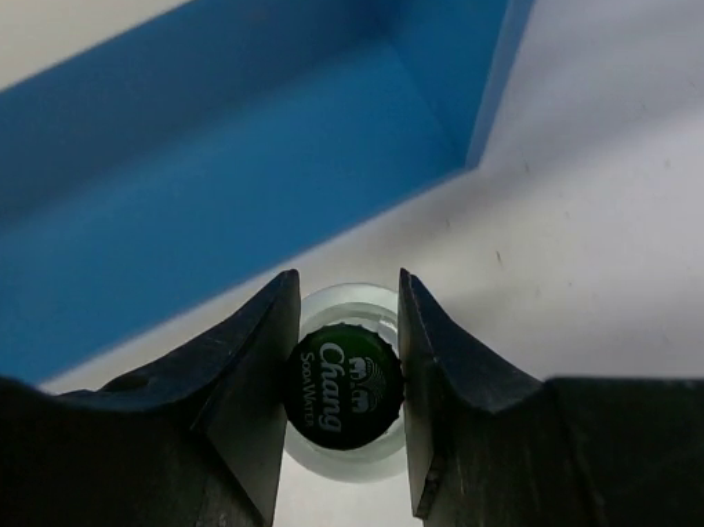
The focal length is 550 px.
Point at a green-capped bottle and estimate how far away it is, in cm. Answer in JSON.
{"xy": [343, 398], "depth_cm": 11.4}
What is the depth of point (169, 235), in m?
0.333
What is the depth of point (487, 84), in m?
0.232
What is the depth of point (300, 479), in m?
0.298
